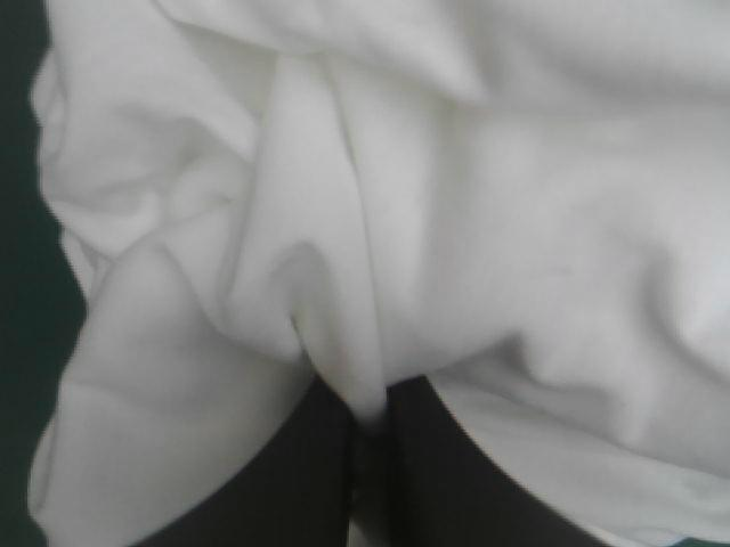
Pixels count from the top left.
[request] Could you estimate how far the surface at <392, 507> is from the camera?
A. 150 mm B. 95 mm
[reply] B.
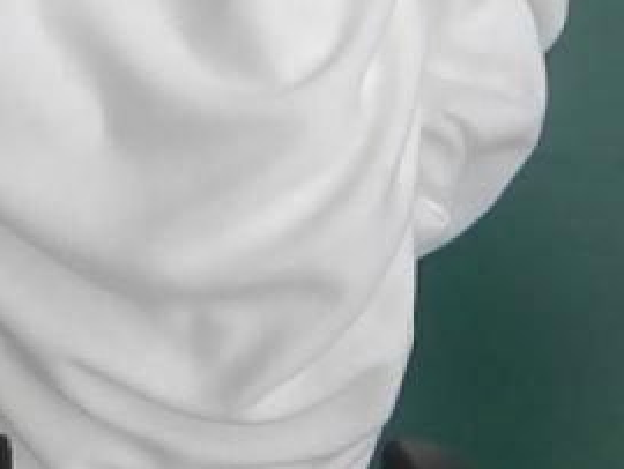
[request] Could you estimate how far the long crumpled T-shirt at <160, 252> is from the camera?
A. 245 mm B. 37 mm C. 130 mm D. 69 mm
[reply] A.
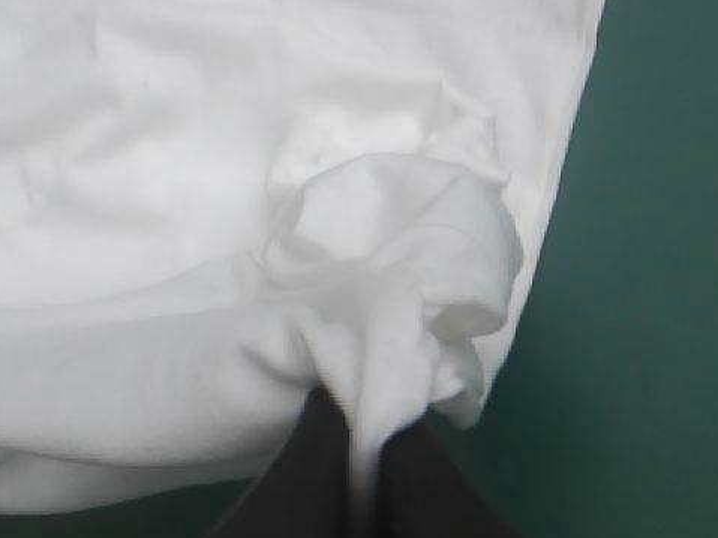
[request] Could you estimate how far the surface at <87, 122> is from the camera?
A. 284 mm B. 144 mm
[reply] A.
